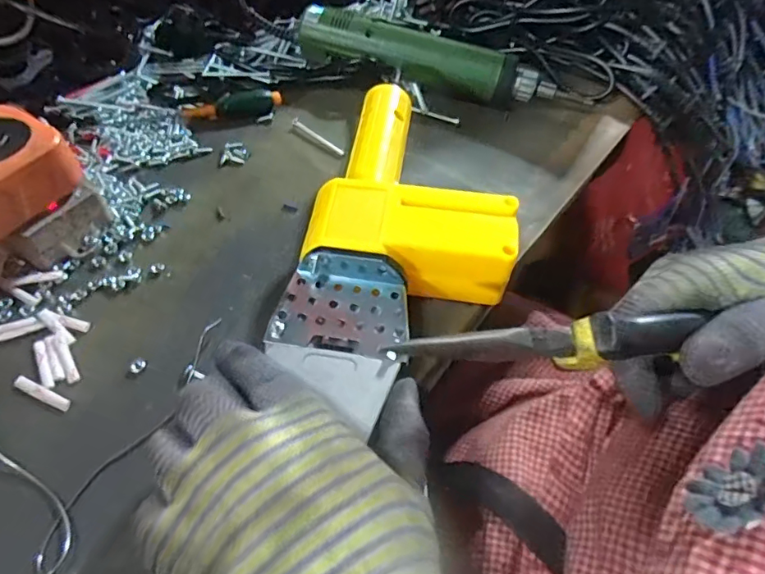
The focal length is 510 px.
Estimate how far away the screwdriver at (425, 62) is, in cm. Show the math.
Opposite edges: (297, 28), (586, 101)
Actual size across the line of sight ≈ 25.1 cm
Size in pixels = √((586 − 297)² + (101 − 28)²) = 298 px
Distance from the camera = focal length × actual size / size in pixels = 510 × 25.1 / 298 = 43.0 cm
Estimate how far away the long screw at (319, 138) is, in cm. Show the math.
Opposite edges: (291, 121), (342, 157)
Actual size across the line of sight ≈ 4.8 cm
Size in pixels = √((342 − 291)² + (157 − 121)²) = 62 px
Distance from the camera = focal length × actual size / size in pixels = 510 × 4.8 / 62 = 39.5 cm
